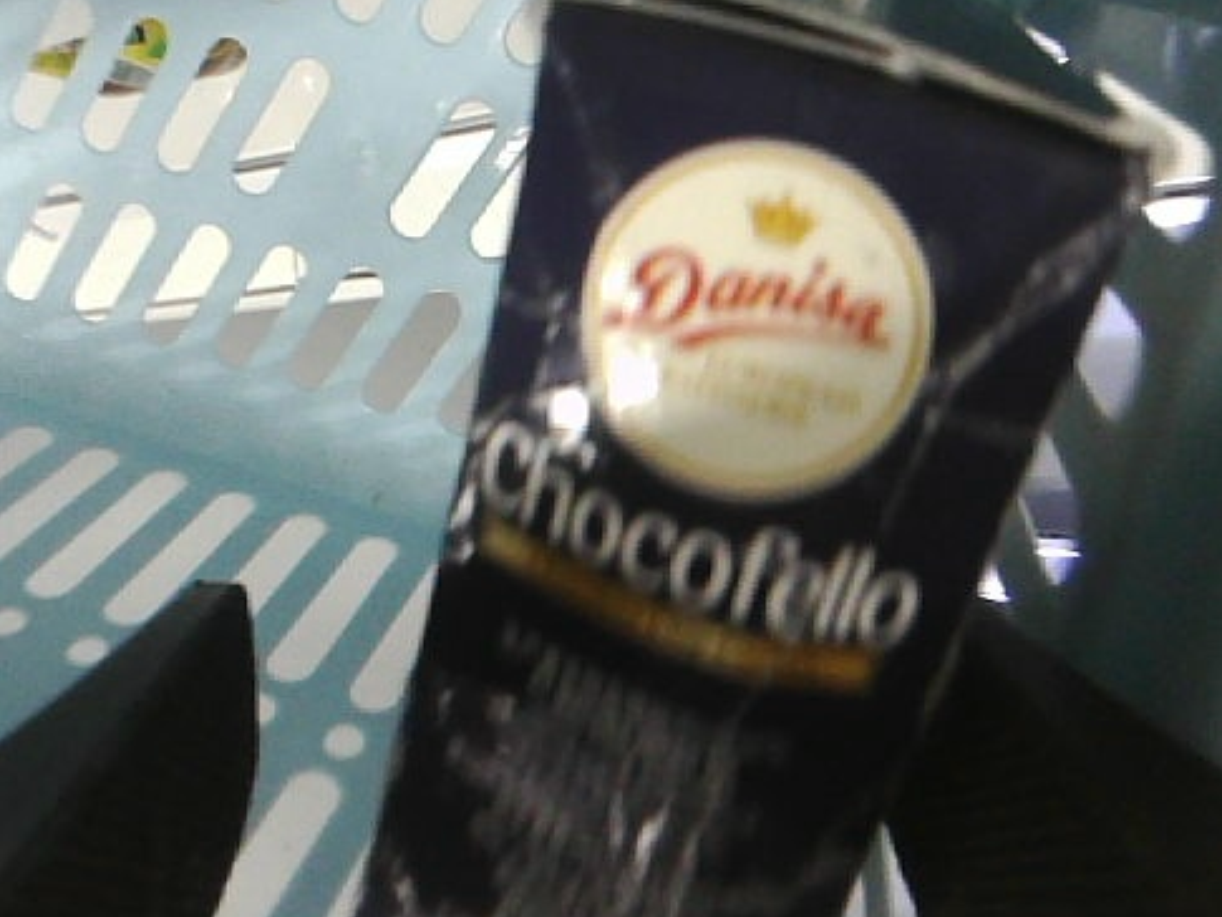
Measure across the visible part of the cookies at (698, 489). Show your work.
Actual size ≈ 3.8 cm
Edge pixels: (466, 441), (988, 551)
Apparent size = sqrt((988 - 466)^2 + (551 - 441)^2) = 533 px
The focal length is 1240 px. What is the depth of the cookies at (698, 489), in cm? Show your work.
Depth = focal length * actual size / apparent size = 1240 * 3.8 / 533 = 8.8 cm
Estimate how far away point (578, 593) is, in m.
0.090
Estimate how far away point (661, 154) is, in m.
0.081
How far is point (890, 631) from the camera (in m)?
0.083
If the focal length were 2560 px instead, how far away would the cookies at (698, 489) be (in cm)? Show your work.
Depth = focal length * actual size / apparent size = 2560 * 3.8 / 533 = 18.3 cm
